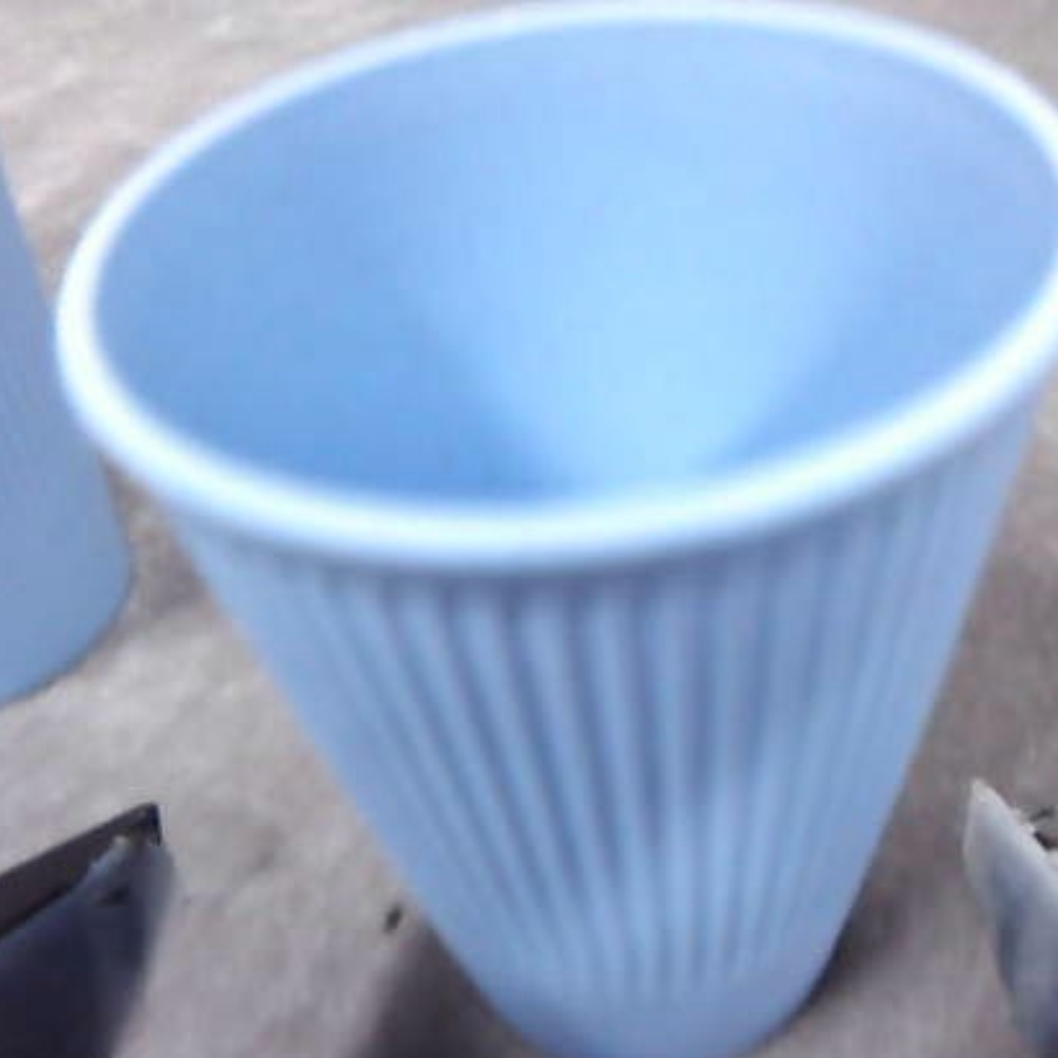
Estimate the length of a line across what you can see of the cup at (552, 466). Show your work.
Physical size ≈ 7.9 cm
Edge pixels: (67, 274), (959, 628)
Size in pixels = √((959 - 67)² + (628 - 274)²) = 960 px
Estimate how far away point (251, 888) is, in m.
0.177
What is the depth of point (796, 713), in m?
0.089
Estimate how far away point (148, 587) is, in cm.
22.6
